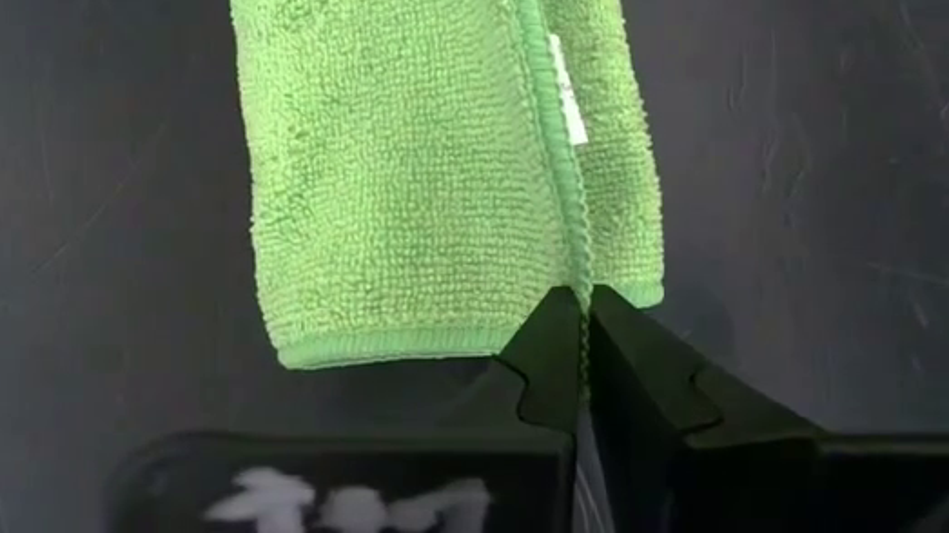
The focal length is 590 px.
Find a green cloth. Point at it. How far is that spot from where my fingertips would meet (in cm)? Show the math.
Where the fingertips would meet: at (577, 309), depth ≈ 10.9 cm
Green cloth: at (436, 207), depth ≈ 13.0 cm
Ahead = object depth − fingertip depth = 13.0 − 10.9 = 2.1 cm
Right of the fingertips ≈ -2.9 cm
Down from the fingertips ≈ -1.9 cm
Straight-line distance = √(ahead² + right² + down²) = √(2.1² + (-2.9)² + (-1.9)²) = 4.1 cm
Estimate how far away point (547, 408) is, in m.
0.062
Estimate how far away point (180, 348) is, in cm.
15.6
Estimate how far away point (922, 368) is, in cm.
15.8
